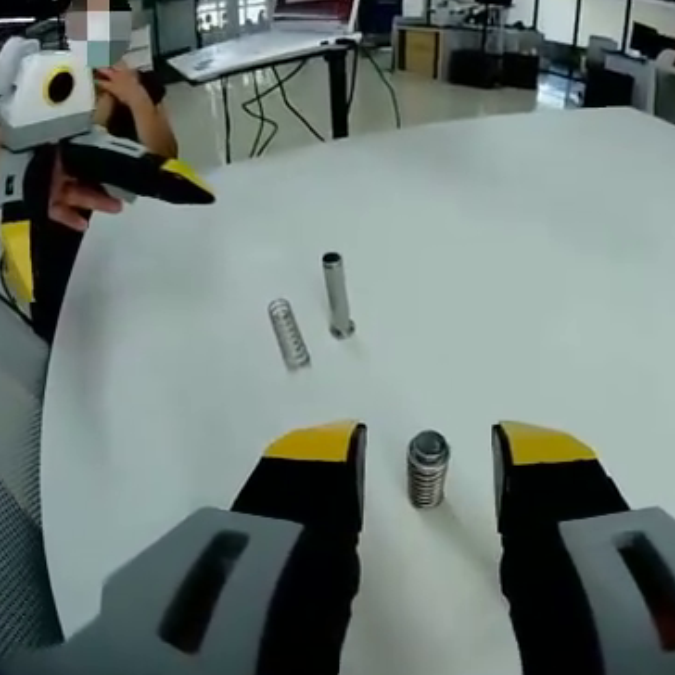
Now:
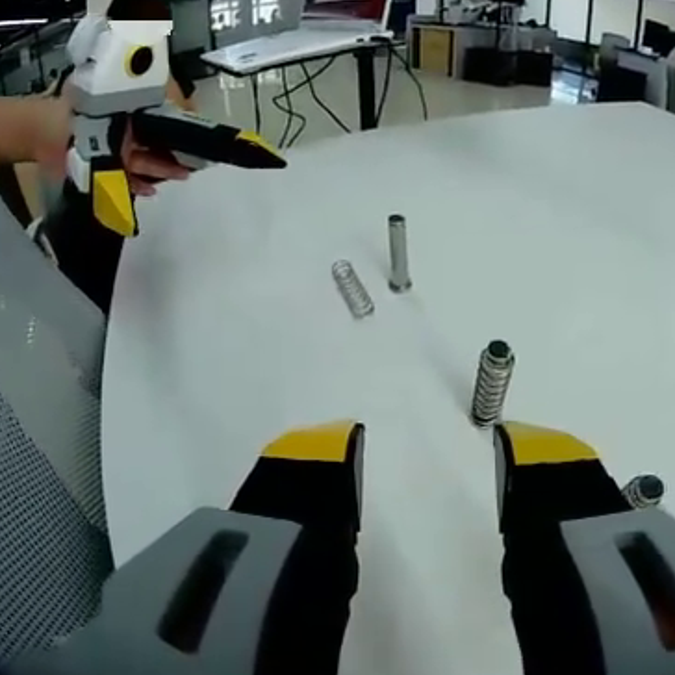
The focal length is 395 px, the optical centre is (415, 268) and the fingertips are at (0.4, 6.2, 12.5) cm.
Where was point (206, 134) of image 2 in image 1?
[132, 165]
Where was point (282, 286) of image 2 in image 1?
[218, 327]
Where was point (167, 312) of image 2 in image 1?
[101, 352]
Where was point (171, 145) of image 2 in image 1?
[99, 177]
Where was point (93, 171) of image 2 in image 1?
[3, 220]
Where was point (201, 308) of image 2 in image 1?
[133, 350]
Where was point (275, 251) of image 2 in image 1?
[216, 284]
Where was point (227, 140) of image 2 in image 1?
[151, 171]
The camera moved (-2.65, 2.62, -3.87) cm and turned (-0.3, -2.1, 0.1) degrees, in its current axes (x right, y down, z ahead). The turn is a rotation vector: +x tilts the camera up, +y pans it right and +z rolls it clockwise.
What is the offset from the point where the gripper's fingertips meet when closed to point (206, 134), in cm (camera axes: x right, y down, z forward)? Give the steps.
Same point in image 1: (132, 165)
Lens distortion: too large to triangulate
Depth ~ 24.6 cm
Right of the camera ~ -15.2 cm
Down from the camera ~ -9.7 cm
Offset = (right, down, depth) - fingertips = (-15.2, -9.7, 24.6) - (0.4, 6.2, 12.5) = (-15.6, -15.9, 12.1) cm
If I closed now, would that point be between the fingertips? no
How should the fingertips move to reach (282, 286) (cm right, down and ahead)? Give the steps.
Same point in image 1: (218, 327)
Lens distortion: too large to triangulate
Depth ~ 30.2 cm
Right of the camera ~ -10.6 cm
Down from the camera ~ 1.4 cm
Offset = (right, down, depth) - fingertips = (-10.6, 1.4, 30.2) - (0.4, 6.2, 12.5) = (-11.0, -4.8, 17.7) cm
If I closed now, would that point be between the fingertips? no
